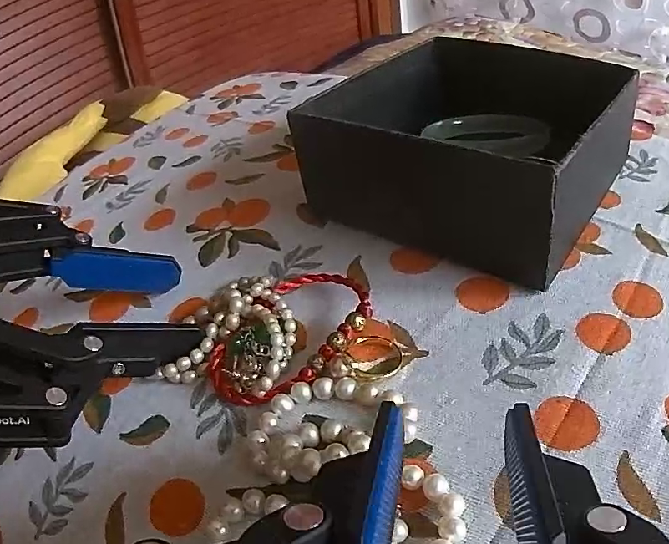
the point at x=565, y=541 range from camera (centimeters) = 6.7
the point at x=476, y=401 camera range (centimeters) = 15.8
sensor-to-point at x=641, y=221 distance (centimeters) = 21.0
the point at x=413, y=156 depth from viewpoint (centimeters) = 18.9
